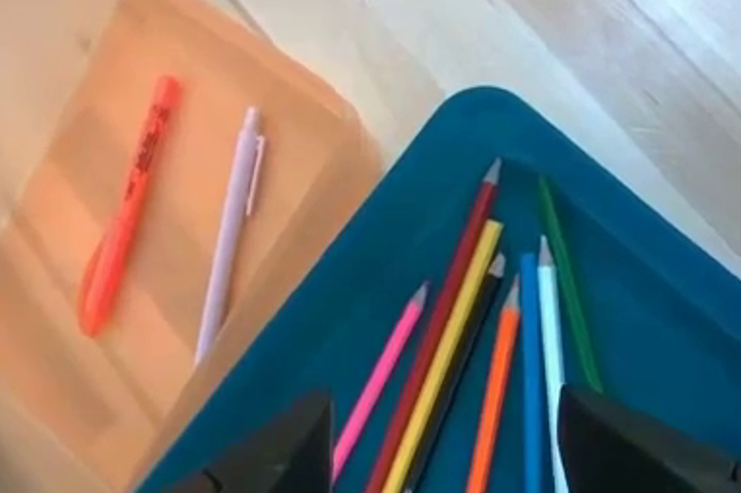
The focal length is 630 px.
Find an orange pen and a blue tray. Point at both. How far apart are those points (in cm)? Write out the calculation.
Orange pen: pixel (105, 266), depth: about 32.9 cm
Blue tray: pixel (708, 361), depth: about 24.9 cm
Gap across the image: about 27.8 cm
Depth gap = 32.9 - 24.9 = 8.0 cm
Straight-line distance = sqrt(gap across the image^2 + depth gap^2) = sqrt(27.8^2 + 8.0^2) = 28.9 cm
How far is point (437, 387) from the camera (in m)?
0.276
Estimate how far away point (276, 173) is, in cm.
30.0
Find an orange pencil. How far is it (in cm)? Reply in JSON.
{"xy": [507, 332], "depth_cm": 26.5}
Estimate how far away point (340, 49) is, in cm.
28.9
